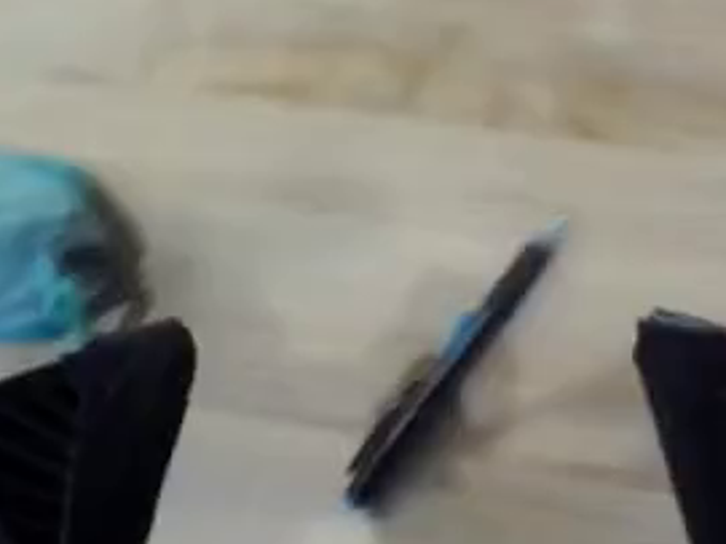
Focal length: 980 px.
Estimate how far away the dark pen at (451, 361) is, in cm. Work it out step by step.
Real size ~ 12.9 cm
Edge pixels: (354, 507), (536, 235)
Size in the image = sqrt((536 - 354)**2 + (507 - 235)**2) = 327 px
Depth = focal length * real size / size in the image = 980 * 12.9 / 327 = 38.7 cm
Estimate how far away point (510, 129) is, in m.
0.406
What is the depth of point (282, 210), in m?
0.413
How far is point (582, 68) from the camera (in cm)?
40.7
